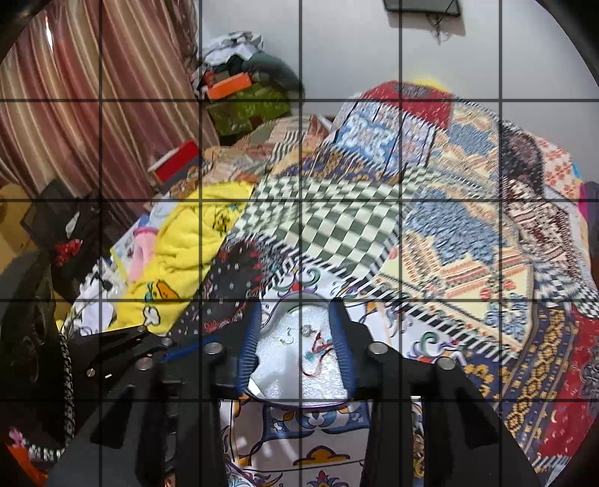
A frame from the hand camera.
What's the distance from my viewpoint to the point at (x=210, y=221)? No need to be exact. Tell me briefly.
It's about 17 in away.
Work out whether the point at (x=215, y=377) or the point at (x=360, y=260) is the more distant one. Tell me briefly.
The point at (x=360, y=260) is the farther one.
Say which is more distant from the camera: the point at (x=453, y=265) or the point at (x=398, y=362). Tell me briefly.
The more distant is the point at (x=453, y=265).
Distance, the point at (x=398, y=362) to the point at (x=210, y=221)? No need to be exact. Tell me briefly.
I'd say 17 in.
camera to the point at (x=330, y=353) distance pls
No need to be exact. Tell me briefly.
It's about 6 in away.
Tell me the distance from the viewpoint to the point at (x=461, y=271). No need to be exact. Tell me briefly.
7 in or so.
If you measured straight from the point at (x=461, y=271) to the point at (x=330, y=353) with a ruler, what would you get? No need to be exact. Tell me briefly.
Around 6 in.
